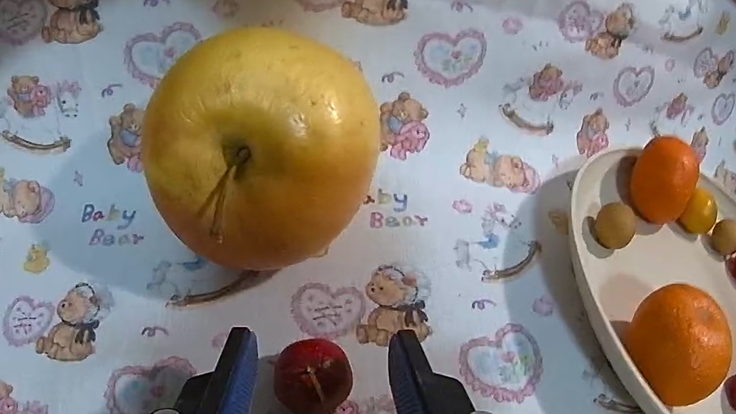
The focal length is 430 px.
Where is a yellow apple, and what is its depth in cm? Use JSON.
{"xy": [260, 128], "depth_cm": 13.0}
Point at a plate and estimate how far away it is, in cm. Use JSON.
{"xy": [661, 256], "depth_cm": 17.7}
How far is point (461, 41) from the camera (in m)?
0.179
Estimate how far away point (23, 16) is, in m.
0.134
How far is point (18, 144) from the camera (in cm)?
17.7
